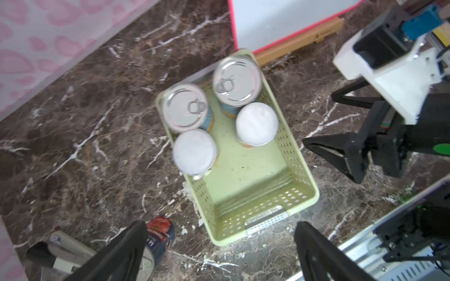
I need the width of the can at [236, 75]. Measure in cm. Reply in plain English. Around 8.4 cm, I'd say.
